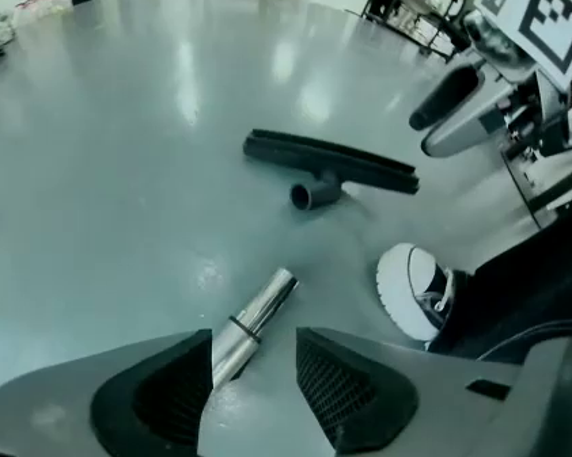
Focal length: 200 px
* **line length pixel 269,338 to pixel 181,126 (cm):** 32
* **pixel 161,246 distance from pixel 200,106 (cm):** 26
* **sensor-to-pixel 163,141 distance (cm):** 26
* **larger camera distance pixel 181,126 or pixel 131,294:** pixel 181,126
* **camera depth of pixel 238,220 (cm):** 24
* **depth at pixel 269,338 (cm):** 20
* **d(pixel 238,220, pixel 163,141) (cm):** 17
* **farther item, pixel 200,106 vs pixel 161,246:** pixel 200,106
